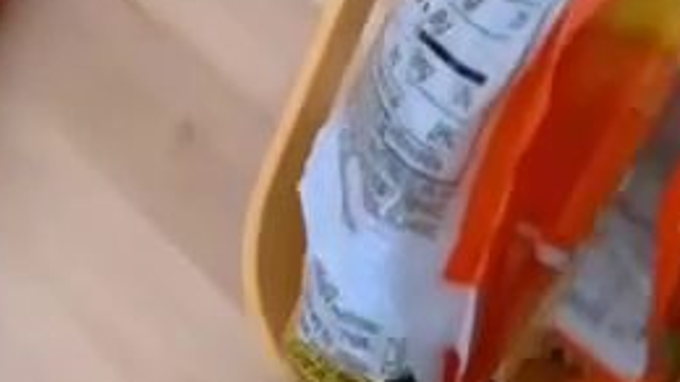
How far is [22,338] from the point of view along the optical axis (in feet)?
0.93

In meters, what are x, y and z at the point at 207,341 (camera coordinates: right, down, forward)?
(-0.041, 0.047, 0.259)

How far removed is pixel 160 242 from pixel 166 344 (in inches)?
1.29

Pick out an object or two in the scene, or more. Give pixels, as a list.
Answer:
- orange packet (479, 142)

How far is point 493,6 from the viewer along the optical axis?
0.09 metres

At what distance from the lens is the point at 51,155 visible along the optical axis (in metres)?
0.27

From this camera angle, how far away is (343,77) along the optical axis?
0.16m

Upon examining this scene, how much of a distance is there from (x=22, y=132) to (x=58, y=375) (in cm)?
8.1

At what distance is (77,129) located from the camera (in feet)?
0.88

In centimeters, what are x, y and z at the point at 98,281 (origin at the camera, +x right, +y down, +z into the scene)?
(-7.8, 2.9, 27.1)

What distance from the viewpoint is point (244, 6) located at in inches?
9.74

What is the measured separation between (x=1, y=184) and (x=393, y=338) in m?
0.21

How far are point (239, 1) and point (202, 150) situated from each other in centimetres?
4.4

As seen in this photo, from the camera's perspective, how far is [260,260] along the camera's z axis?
169mm

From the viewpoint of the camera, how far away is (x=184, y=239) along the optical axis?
0.26m
